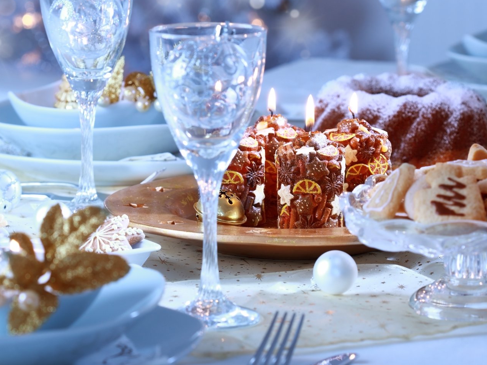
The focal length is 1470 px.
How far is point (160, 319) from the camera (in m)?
0.941
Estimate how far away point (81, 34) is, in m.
1.198
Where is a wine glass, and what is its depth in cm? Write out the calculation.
Position in the image: (209, 126)
Edge pixels: (204, 22), (218, 326)
Size in the image = sqrt((218 - 204)^2 + (326 - 22)^2) = 304 px
True size: about 20.0 cm
Distance from the camera = focal length * true size / size in the image = 1470 * 20.0 / 304 = 96.7 cm
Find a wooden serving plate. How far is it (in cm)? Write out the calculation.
Position in the image: (233, 241)
Edge pixels: (108, 197), (365, 250)
Size in the image = sqrt((365 - 108)^2 + (250 - 197)^2) = 262 px
True size: about 20.1 cm
Distance from the camera = focal length * true size / size in the image = 1470 * 20.1 / 262 = 112.8 cm
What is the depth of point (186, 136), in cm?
97.8
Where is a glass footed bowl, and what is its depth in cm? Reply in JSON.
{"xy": [468, 252], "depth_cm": 98.4}
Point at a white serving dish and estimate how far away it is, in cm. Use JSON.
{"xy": [74, 166], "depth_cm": 132.5}
